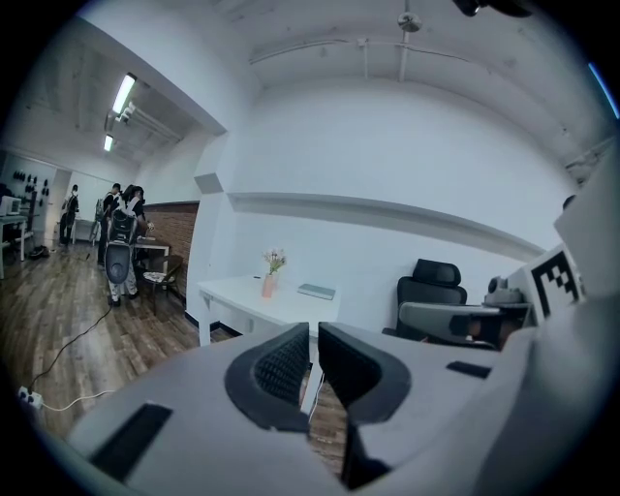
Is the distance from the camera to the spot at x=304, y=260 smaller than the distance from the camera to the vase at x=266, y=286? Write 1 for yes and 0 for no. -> 0
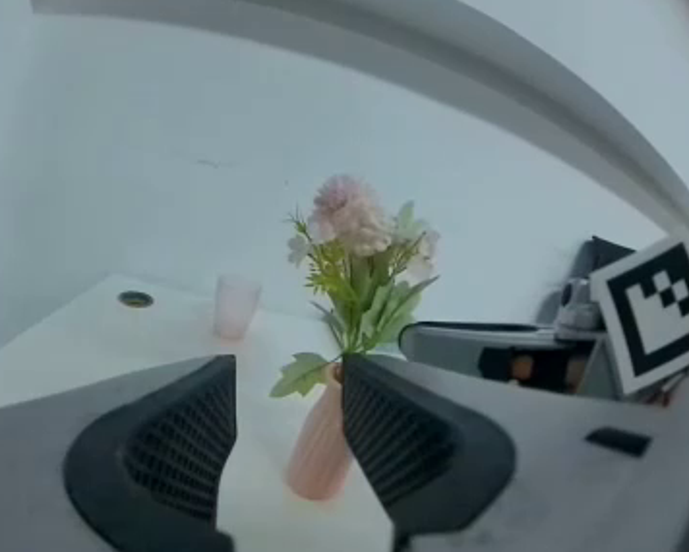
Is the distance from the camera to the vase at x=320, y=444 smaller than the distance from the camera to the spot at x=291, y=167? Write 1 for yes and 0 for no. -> 1
